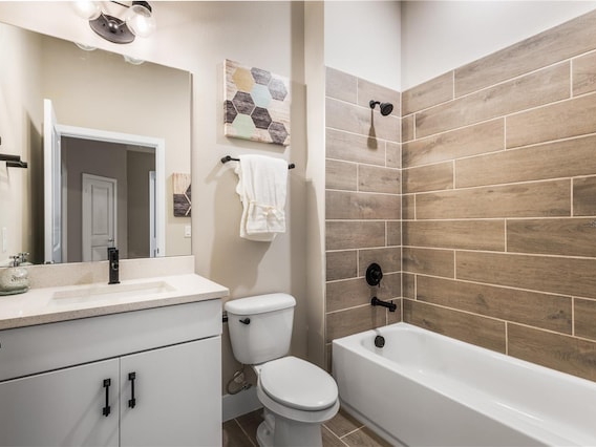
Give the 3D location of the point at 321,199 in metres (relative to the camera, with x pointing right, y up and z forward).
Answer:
(0.15, 0.15, 2.02)

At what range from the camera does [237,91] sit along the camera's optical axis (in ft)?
6.02

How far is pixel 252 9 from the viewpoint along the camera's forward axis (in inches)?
76.7

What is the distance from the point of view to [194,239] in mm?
1726

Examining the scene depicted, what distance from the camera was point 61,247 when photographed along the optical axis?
1396mm

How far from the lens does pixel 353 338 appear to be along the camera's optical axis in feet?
6.70

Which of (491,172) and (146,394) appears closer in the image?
(146,394)

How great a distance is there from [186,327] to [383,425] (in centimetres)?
122

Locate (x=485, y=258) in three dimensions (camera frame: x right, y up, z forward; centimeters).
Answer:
(114, -21, 190)

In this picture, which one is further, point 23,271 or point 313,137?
point 313,137

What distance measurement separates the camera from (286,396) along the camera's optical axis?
137cm

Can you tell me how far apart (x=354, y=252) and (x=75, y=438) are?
1663mm

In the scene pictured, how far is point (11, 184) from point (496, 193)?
245 centimetres

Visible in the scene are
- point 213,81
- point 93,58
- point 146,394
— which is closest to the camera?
point 146,394

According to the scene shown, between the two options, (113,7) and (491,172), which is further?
(491,172)

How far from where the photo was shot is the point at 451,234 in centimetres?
207

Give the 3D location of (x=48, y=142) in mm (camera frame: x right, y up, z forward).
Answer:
(-1118, 365, 1362)

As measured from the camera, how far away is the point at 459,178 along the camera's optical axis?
6.64ft

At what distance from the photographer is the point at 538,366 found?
1677 millimetres

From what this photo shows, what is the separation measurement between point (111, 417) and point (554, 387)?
2.02m

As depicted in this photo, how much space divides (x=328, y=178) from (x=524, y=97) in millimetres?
1159

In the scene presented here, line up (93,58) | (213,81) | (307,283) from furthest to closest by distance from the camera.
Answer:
(307,283), (213,81), (93,58)

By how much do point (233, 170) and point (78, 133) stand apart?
0.78 m
